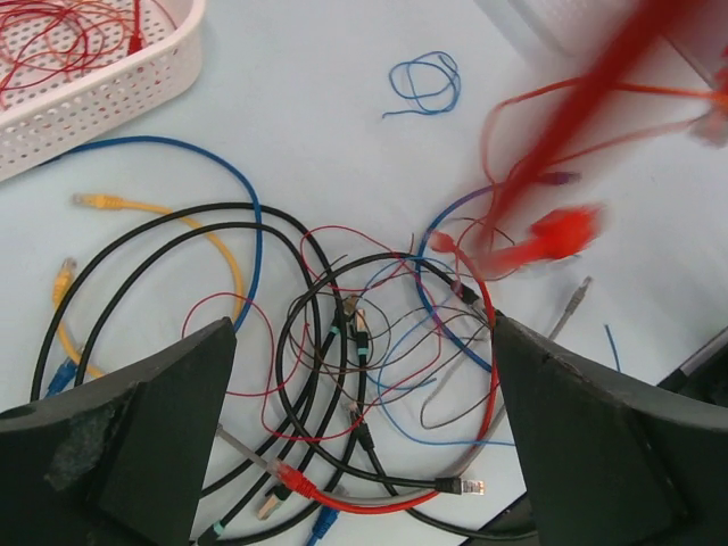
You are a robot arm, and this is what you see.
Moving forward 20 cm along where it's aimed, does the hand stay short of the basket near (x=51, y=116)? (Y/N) Y
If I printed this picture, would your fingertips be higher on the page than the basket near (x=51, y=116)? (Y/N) N
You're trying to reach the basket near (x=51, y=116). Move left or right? Left
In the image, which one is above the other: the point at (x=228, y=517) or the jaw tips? The jaw tips
